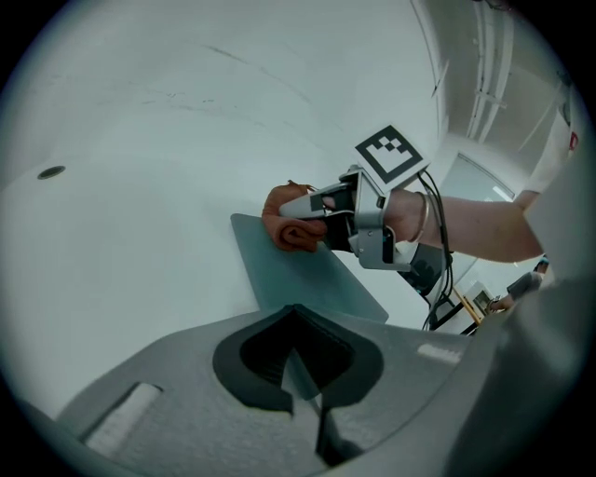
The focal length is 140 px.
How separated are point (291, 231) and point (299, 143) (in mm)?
416

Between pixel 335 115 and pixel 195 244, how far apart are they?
61.0 centimetres

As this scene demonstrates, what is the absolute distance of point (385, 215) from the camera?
0.438ft

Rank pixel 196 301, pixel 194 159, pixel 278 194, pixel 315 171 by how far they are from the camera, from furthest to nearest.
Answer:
pixel 315 171 → pixel 194 159 → pixel 278 194 → pixel 196 301

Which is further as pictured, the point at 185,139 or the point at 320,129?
the point at 320,129

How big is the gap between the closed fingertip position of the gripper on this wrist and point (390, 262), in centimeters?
10.5

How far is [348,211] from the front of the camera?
150 millimetres

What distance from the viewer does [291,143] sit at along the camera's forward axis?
1.393 ft

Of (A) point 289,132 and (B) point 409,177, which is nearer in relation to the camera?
(B) point 409,177

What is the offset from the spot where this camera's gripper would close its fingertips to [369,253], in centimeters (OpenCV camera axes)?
(7.1, -3.3, 3.4)

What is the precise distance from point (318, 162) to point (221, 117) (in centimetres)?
38.5

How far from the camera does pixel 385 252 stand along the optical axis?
5.64 inches

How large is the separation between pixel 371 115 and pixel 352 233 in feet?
2.337

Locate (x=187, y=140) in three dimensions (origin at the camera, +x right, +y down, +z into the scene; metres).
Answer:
(-0.277, -0.242, 0.260)

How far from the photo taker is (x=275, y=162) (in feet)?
1.448

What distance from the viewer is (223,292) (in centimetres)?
11.4

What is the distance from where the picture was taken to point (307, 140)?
1.467ft

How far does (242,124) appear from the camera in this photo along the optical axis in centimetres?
31.2

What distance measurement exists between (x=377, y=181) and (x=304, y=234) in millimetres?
100

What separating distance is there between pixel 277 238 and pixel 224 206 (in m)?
0.122

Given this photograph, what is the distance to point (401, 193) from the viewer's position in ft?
0.418

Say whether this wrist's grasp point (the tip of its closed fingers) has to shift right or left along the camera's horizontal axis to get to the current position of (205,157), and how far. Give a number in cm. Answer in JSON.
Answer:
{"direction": "left", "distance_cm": 25.7}

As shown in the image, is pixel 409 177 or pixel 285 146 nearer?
pixel 409 177

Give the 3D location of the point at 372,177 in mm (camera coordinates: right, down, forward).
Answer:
(70, -55, 117)

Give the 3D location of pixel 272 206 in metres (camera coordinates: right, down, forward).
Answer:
(-0.039, -0.046, 0.213)

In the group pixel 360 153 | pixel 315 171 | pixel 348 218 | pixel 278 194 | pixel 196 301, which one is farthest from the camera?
pixel 315 171
